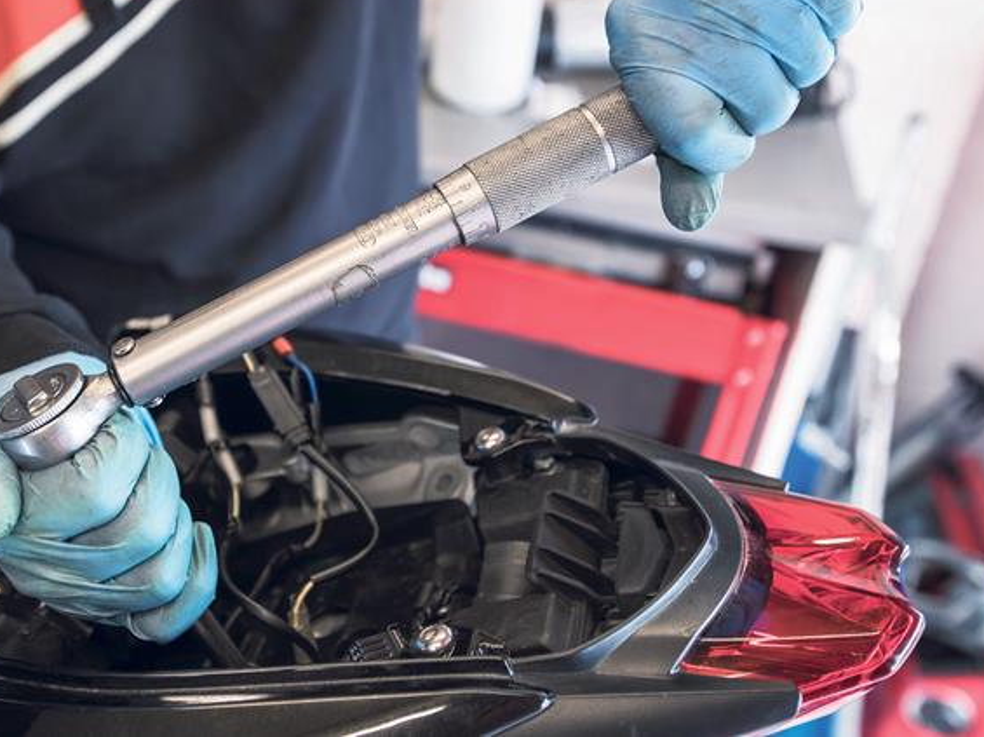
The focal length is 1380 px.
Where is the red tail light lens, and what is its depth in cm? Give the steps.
Location: (810, 600)
Edges: (802, 497), (819, 708)
Size in pixels = sqrt((819 - 802)^2 + (708 - 497)^2) = 212 px
True size ≈ 10.0 cm
Distance from the camera = focal length * true size / size in pixels = 1380 * 10.0 / 212 = 65.1 cm
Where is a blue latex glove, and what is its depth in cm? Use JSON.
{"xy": [728, 27], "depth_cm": 68.2}
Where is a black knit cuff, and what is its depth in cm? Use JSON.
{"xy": [6, 352], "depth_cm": 75.3}
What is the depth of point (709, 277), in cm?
131.7
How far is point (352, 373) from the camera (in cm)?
77.1
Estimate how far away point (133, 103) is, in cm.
100.1
